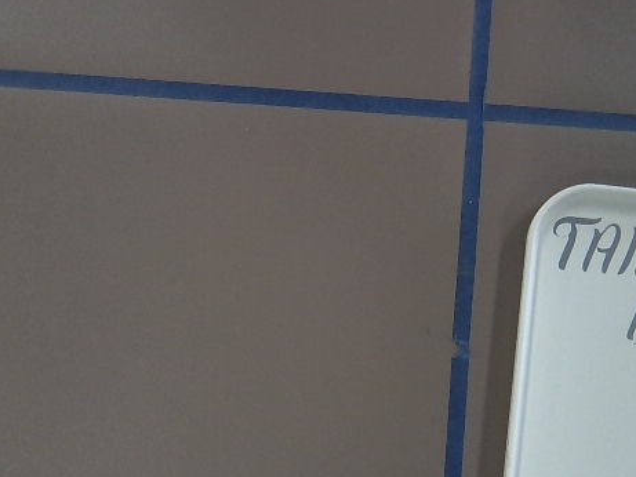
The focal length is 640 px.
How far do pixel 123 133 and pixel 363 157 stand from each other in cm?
13.7

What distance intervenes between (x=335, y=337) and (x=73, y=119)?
19.4 cm

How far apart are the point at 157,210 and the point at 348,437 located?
169mm

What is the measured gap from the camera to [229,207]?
367 millimetres

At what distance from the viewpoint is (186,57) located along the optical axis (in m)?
0.373

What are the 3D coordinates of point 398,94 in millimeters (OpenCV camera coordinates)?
(46, -82, 373)

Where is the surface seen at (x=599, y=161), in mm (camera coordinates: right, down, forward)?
(161, -44, 371)

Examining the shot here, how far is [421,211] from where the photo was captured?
368 millimetres

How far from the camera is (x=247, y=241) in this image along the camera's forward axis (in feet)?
1.201

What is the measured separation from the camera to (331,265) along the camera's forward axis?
366 mm

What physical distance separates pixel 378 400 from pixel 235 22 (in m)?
0.231

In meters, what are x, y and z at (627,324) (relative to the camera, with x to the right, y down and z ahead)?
(0.176, 0.049, 0.362)

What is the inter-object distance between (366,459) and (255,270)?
0.408 ft

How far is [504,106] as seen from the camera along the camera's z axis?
0.373 metres

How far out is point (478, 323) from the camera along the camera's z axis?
14.31 inches

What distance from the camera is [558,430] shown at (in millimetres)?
357

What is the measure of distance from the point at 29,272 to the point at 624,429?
34.9cm

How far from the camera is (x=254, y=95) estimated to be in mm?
372
